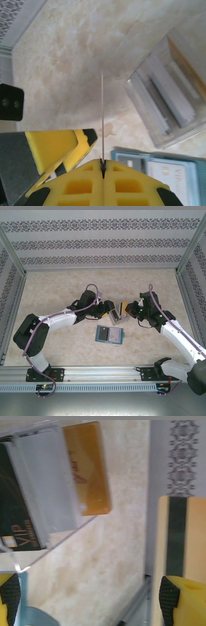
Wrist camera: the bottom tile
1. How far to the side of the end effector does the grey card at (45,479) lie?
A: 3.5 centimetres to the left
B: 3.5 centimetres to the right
A
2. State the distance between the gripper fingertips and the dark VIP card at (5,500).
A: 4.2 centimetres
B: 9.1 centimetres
B
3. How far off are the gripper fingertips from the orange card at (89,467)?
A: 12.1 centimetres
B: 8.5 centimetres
A
